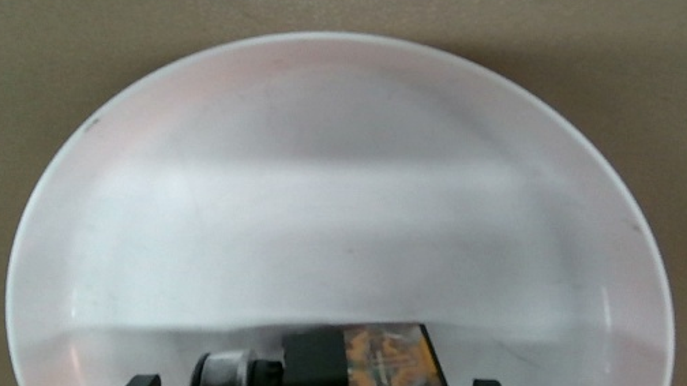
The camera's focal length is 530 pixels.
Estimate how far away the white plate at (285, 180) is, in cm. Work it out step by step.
Real span ≈ 17.3 cm
Opposite edges: (8, 278), (664, 278)
Span in pixels = 664 - 8 = 656 px
Distance = focal length * real span / span in pixels = 530 * 17.3 / 656 = 14.0 cm
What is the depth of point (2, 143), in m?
0.156
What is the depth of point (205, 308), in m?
0.165
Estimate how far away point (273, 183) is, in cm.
15.0
